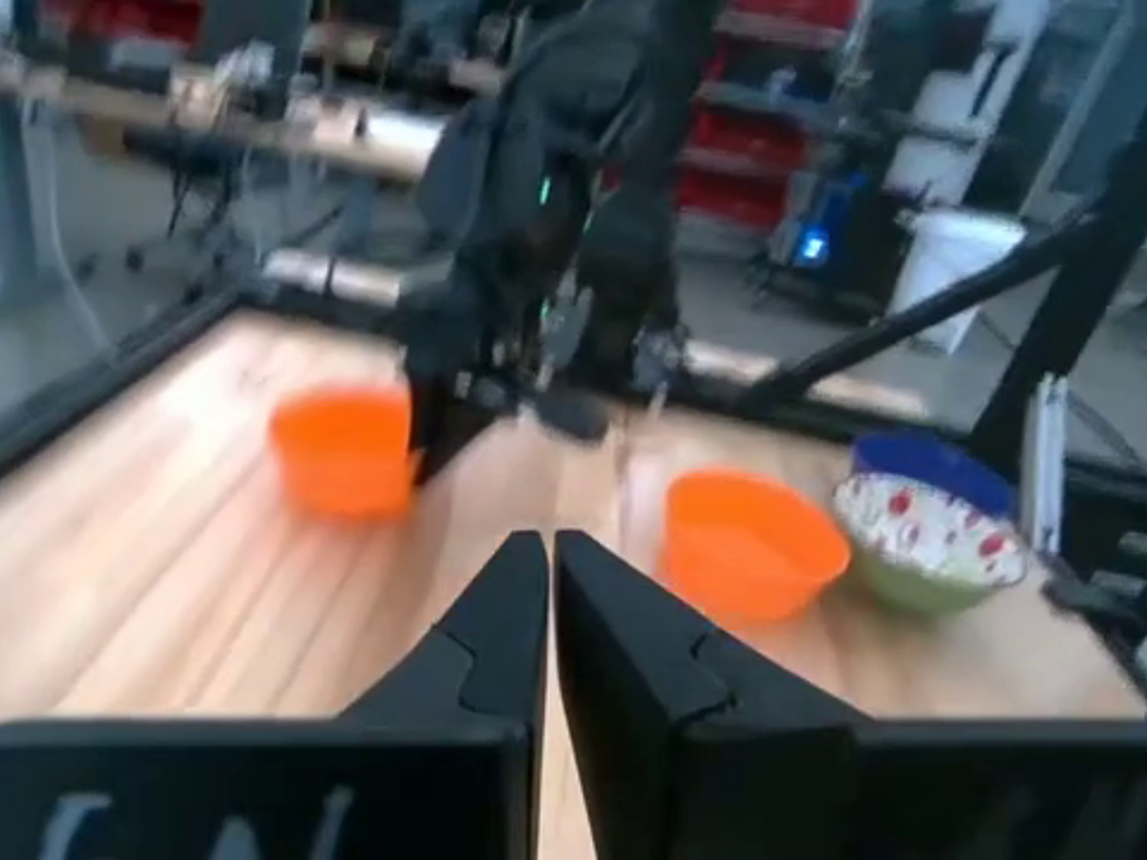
1. distance from the orange bowl at (753, 545) to the solid dark blue mini bowl at (909, 455), in centimeters?
roughly 21.5 cm
2. Ignore everything else; how wide is the orange bowl at (753, 545), in centimeters?
roughly 11.4 cm
3. The orange bowl at (753, 545) is how far from the camera, in centimeters?
roughly 53.1 cm
4. Tell me which of the solid dark blue mini bowl at (909, 455) and the speckled bowl at (923, 581) sits nearer to the lens.
the speckled bowl
